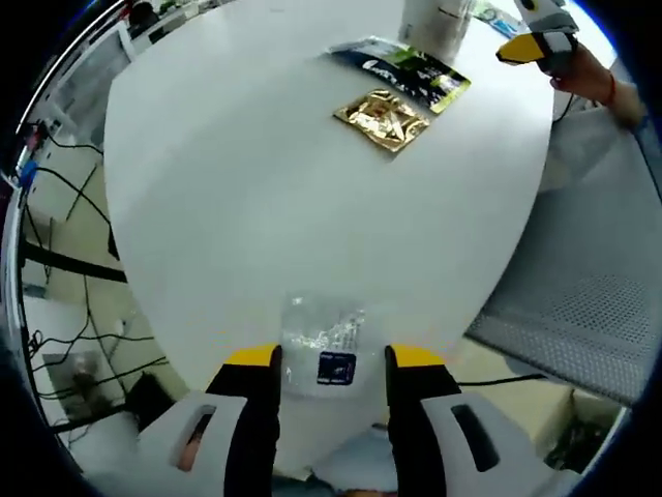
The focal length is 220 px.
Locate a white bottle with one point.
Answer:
[434,26]

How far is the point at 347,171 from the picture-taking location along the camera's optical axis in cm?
14.5

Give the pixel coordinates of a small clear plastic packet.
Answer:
[323,347]

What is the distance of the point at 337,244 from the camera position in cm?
13.4

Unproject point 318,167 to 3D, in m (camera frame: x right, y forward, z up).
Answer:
(-0.012, 0.146, 0.057)

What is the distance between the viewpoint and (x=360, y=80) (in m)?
0.168

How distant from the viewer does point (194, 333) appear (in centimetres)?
12.1

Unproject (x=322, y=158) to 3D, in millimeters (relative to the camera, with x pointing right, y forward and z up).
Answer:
(-9, 147, 64)

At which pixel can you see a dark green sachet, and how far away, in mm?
(414, 67), 173 mm

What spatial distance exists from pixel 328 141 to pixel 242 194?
0.074 meters

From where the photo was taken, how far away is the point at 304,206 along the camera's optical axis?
0.139 m

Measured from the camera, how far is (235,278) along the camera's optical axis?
13.0 centimetres

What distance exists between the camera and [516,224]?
0.451ft

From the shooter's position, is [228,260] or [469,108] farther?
[469,108]

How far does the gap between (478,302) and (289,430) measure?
0.155m

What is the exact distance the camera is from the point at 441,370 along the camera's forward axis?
73 millimetres

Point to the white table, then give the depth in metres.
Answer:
(259, 207), 0.139 metres

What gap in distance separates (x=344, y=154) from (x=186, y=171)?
0.134m

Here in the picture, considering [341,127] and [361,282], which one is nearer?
[361,282]

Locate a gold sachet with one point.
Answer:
[381, 117]

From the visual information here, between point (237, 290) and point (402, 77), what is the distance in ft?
0.808
